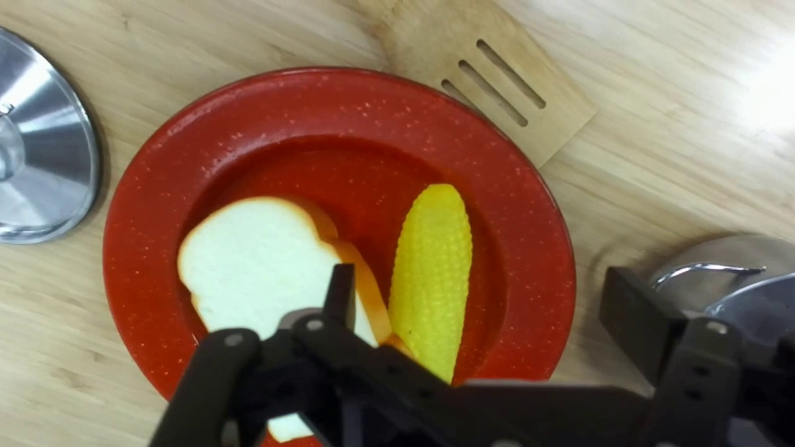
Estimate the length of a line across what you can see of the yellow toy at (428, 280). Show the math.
Actual size ≈ 4.1 cm
Endpoints: (392, 275), (469, 286)
Apparent size = √((469 − 392)² + (286 − 275)²) = 78 px
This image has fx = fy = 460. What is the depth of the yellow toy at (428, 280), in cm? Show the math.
Depth = focal length × actual size ÷ apparent size = 460 × 4.1 ÷ 78 = 24.2 cm
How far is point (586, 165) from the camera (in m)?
0.241
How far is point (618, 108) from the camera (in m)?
0.228
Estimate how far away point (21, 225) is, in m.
0.262
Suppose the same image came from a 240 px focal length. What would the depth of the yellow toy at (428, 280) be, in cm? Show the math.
Depth = focal length × actual size ÷ apparent size = 240 × 4.1 ÷ 78 = 12.6 cm
